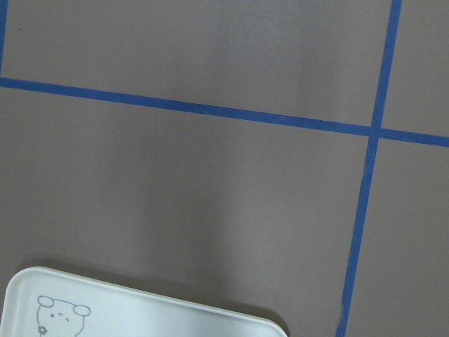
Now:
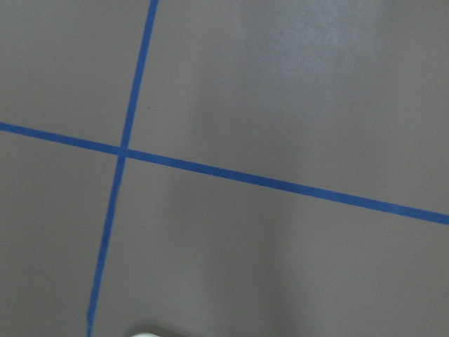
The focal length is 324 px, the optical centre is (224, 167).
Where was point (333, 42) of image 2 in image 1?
out of view
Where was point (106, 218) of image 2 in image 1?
out of view
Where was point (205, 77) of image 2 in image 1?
out of view
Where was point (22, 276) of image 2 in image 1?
out of view
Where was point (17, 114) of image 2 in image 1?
out of view
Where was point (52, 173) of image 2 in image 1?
out of view
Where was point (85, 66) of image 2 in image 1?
out of view
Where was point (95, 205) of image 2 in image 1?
out of view
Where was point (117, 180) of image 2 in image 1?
out of view
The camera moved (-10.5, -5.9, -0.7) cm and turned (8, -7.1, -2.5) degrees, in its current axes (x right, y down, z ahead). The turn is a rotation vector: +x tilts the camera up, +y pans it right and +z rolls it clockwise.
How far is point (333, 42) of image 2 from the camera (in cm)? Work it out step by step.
Match in image 1: out of view, so can't triangulate
Depth: about 36.3 cm
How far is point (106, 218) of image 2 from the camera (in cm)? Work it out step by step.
Match in image 1: out of view, so can't triangulate
Depth: about 39.2 cm
